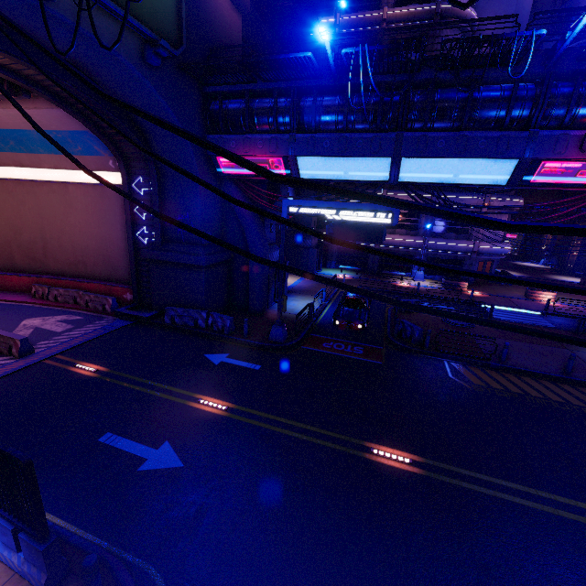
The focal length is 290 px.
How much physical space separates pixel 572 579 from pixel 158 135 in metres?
20.8

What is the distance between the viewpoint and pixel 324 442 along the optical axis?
9297 mm

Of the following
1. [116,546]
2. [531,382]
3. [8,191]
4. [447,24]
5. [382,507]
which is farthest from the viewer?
[8,191]

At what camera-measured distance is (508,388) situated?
12938 millimetres

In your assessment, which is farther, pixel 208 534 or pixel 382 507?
pixel 382 507

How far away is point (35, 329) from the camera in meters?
15.7

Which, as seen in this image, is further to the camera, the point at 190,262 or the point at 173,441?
the point at 190,262

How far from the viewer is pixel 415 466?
8.62 meters

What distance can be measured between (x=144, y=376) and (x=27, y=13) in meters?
12.4

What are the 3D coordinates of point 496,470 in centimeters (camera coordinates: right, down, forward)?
(603, 524, 867)

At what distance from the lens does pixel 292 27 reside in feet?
89.8

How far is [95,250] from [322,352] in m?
16.8

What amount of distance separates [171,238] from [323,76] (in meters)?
11.5

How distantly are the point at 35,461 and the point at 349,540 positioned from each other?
334 inches

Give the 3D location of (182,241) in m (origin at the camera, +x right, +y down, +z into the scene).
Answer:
(-6.46, -3.03, 17.16)

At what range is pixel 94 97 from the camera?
12500mm

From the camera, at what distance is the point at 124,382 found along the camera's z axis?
11695 millimetres

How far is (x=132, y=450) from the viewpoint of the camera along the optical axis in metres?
8.58

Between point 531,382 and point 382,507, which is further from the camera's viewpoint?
point 531,382

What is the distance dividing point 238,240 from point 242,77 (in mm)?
8475

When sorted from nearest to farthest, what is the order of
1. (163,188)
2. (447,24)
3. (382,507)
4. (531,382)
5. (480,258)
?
1. (382,507)
2. (447,24)
3. (531,382)
4. (163,188)
5. (480,258)

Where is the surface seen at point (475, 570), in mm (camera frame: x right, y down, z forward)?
(3840, 5843, 6160)

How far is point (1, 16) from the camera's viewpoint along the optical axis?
4.75 feet
